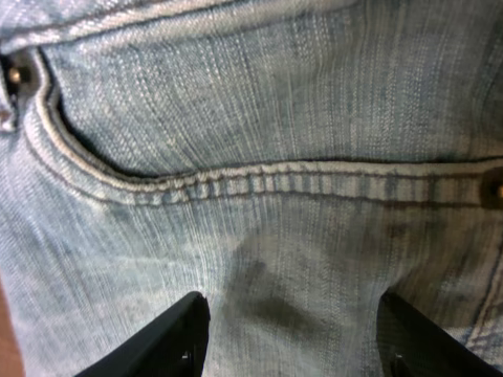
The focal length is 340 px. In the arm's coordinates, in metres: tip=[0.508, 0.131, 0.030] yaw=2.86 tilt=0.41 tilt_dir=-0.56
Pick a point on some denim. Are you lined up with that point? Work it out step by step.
Denim: at (239, 151)
Where the gripper would land: (302, 293)
Offset right in the image ≈ -0.019 m
Offset up in the image ≈ 0.043 m
Image right, in the arm's axes = (cos(yaw), sin(yaw)) = (cos(2.86), sin(2.86)) = (-0.961, 0.278)
Image up, in the arm's axes = (-sin(yaw), cos(yaw)) = (-0.278, -0.961)
Move = offset right × image right + offset up × image up = -0.019 × (-0.961, 0.278) + 0.043 × (-0.278, -0.961) = (0.006, -0.047) m
Goal = tip + move = (0.508, 0.131) + (0.006, -0.047) = (0.514, 0.084) m
Distance to move = √(0.006² + (-0.047)²) = 0.047 m
Lined up (within 0.02 m)? 0.047 ≥ 0.02, so no
